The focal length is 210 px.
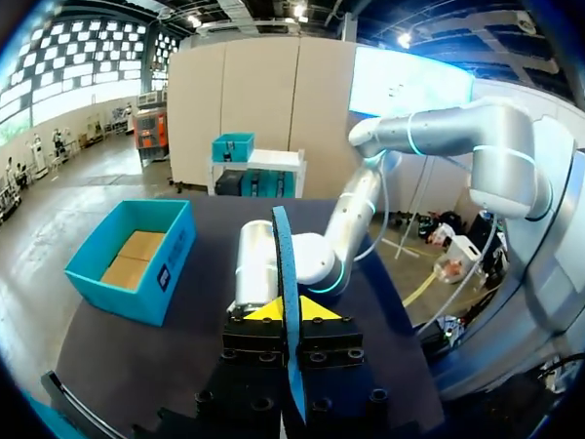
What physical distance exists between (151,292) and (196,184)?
2458 mm

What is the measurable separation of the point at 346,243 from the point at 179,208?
52.5 cm

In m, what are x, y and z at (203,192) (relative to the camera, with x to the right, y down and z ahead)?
(-1.173, -0.351, 2.524)

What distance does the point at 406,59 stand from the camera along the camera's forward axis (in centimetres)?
107.5

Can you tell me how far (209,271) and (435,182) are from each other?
8.450 feet

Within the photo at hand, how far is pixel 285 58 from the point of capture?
1516 mm

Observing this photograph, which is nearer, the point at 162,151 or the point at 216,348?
the point at 216,348

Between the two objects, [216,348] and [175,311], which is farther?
[175,311]

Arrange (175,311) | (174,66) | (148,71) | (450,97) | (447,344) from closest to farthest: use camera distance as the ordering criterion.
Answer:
(175,311) → (447,344) → (450,97) → (174,66) → (148,71)

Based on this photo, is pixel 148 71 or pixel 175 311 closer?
pixel 175 311

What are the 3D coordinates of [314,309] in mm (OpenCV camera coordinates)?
(11, 46, 98)

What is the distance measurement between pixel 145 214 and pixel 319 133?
5.695 ft

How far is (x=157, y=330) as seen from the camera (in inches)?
14.35

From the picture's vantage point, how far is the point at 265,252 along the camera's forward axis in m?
0.402

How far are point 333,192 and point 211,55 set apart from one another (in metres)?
2.084

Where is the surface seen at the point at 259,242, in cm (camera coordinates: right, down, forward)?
(-6.6, 4.7, 41.4)

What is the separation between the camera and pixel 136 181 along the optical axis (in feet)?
9.097

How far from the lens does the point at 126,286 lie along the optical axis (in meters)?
0.433

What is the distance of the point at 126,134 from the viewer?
5.676 m

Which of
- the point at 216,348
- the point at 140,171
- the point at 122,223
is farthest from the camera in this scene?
the point at 140,171

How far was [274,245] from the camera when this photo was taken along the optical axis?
415mm

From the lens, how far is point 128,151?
425.3cm

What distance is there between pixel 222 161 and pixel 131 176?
291.8 centimetres
